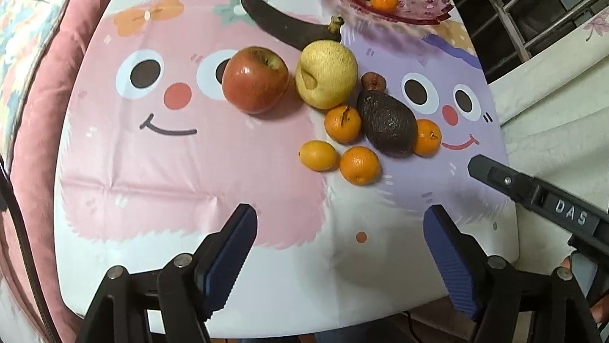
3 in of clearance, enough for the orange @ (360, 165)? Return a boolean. true
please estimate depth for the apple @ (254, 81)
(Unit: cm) 22.8 cm
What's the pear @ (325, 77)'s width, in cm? 6.3 cm
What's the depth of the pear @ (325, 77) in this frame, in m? 0.242 m
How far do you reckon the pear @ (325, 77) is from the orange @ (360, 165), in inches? 3.6 in
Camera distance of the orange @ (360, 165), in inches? 10.1 in
